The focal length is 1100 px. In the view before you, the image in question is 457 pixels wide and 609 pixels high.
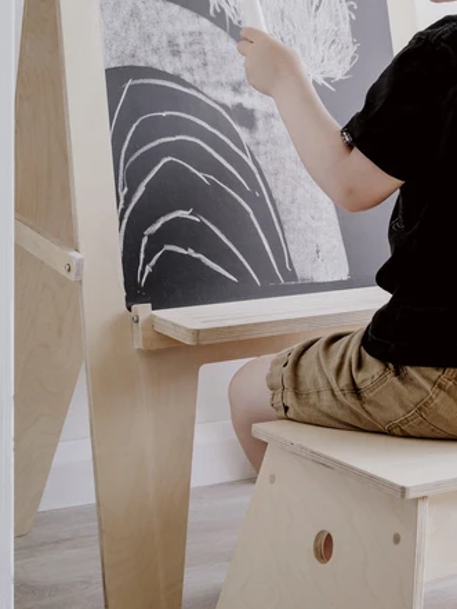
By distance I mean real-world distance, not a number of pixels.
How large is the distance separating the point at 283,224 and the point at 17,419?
524 millimetres

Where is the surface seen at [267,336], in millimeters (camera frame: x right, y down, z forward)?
(51, 41, 1439)

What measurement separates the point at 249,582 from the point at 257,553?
37 mm

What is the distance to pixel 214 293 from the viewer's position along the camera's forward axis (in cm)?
154

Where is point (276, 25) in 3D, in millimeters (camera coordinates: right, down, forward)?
(71, -419, 1626)

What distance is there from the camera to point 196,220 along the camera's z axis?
60.6 inches

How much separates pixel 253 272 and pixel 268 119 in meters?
0.23

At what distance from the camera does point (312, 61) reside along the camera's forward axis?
5.44ft

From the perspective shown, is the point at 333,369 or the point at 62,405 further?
the point at 62,405

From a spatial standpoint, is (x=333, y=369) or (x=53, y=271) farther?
(x=53, y=271)

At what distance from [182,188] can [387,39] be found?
1.47 ft

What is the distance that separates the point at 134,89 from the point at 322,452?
0.62 meters

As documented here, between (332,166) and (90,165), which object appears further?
(90,165)

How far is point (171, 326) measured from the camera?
1.38 m

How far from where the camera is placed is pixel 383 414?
1168mm

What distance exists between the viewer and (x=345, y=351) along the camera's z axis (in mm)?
1221

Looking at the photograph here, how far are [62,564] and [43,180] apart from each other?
58 centimetres

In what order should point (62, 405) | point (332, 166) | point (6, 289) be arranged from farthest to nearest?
point (62, 405) → point (332, 166) → point (6, 289)

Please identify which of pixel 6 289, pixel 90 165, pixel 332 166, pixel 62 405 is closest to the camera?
pixel 6 289

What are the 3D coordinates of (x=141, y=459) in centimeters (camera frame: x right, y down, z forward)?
(-11, 19, 144)

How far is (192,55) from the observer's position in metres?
1.56

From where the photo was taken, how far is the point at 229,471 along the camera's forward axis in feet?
6.92

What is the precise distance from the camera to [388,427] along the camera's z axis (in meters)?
1.17
